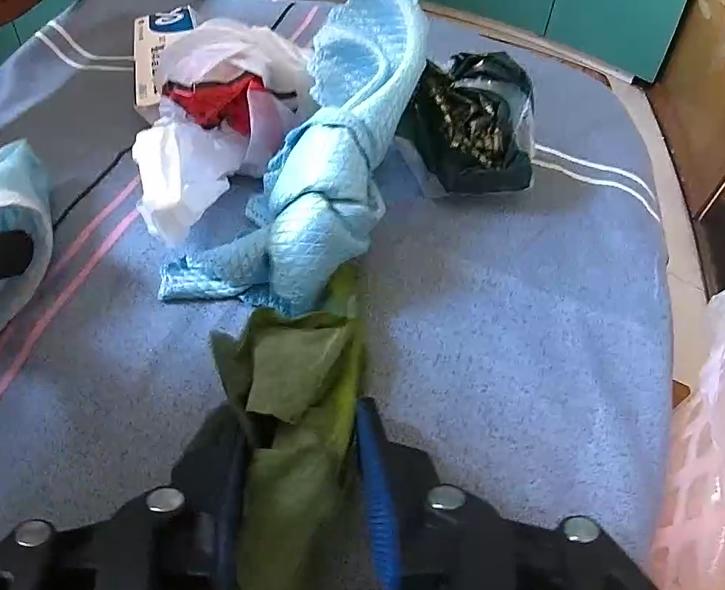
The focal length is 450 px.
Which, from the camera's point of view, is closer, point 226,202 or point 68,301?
point 68,301

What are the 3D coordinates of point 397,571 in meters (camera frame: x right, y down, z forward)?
(0.007, 0.044, 0.063)

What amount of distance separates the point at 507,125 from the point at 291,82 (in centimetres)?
8.5

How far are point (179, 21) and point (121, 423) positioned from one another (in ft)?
0.82

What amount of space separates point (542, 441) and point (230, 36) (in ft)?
0.60

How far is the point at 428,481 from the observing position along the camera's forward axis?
8.5 cm

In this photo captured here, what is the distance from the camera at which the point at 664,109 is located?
1.11m

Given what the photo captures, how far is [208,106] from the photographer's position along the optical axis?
14.2 cm

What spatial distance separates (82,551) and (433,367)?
4.41 inches

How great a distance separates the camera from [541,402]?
0.14m

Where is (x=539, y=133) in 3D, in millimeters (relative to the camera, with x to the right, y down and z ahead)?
(95, -84, 216)

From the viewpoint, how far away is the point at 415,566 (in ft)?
0.21

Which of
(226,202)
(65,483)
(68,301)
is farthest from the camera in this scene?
(226,202)

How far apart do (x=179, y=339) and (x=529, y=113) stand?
15.9 centimetres

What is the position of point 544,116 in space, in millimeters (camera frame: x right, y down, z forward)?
(104, -98, 225)

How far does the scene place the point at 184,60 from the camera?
14.6 centimetres

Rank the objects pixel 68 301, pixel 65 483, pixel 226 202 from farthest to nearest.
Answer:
pixel 226 202
pixel 68 301
pixel 65 483

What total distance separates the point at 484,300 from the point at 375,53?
9.6cm

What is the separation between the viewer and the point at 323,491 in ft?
0.32

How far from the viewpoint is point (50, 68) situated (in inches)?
9.28

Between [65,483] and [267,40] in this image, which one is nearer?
[65,483]

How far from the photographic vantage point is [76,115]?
21.1 cm
